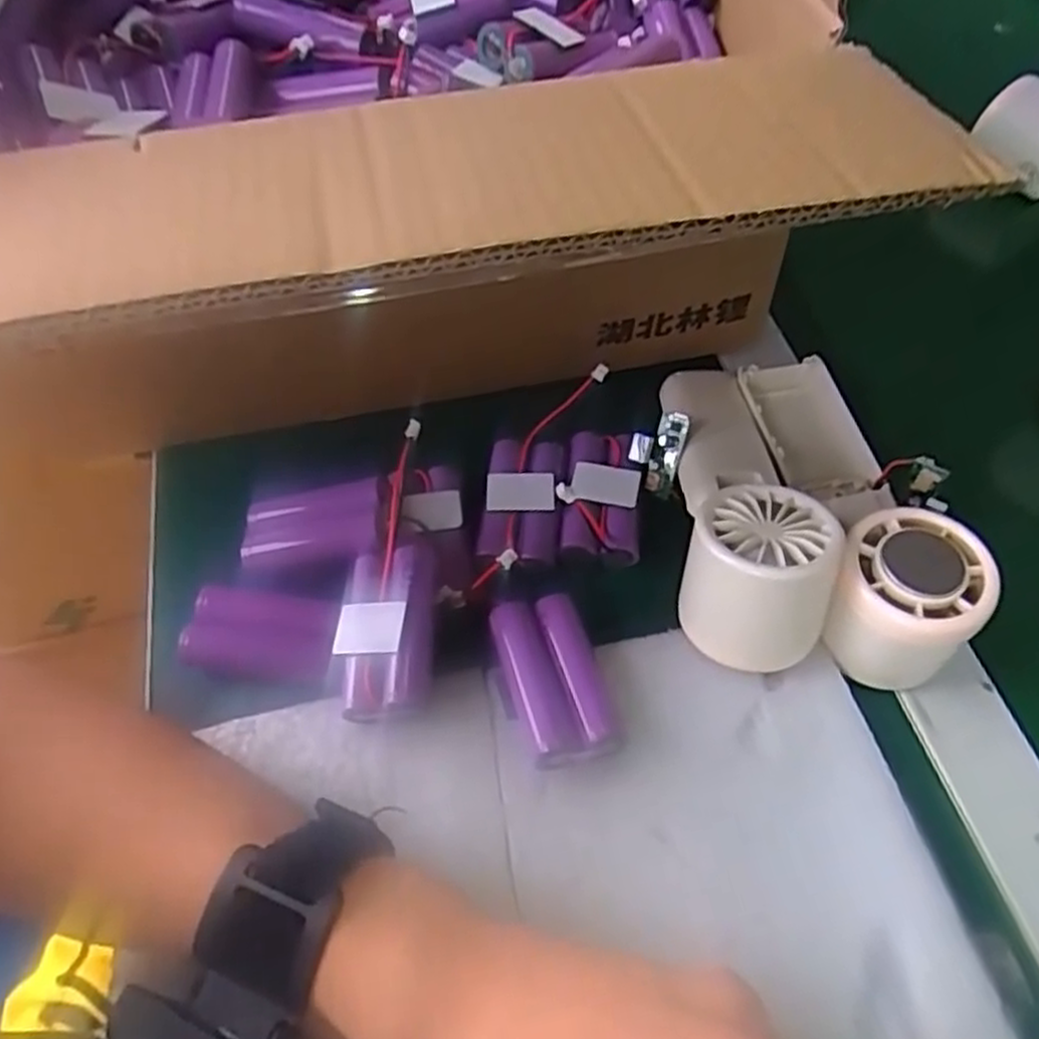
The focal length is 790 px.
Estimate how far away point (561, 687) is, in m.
0.302
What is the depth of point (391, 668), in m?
0.305
